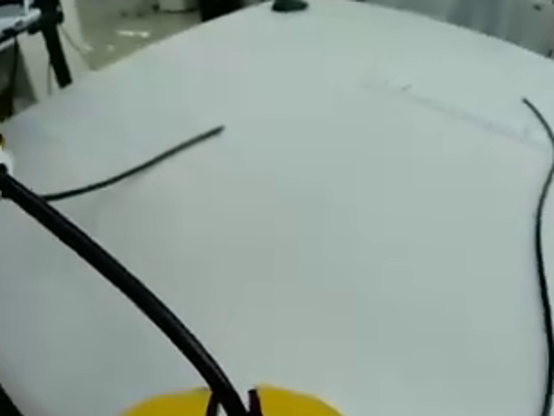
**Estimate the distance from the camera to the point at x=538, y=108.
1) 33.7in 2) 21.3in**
2) 21.3in

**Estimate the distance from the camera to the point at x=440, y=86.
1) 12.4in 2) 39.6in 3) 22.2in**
3) 22.2in

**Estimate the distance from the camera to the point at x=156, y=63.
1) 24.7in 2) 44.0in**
1) 24.7in

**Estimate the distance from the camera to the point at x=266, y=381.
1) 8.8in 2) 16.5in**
1) 8.8in

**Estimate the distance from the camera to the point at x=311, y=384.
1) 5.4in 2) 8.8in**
2) 8.8in

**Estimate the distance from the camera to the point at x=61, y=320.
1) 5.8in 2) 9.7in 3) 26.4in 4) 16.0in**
2) 9.7in

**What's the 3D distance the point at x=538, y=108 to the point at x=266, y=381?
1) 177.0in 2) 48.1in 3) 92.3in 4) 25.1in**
4) 25.1in

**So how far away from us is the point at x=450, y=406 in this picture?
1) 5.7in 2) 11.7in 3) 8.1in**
3) 8.1in

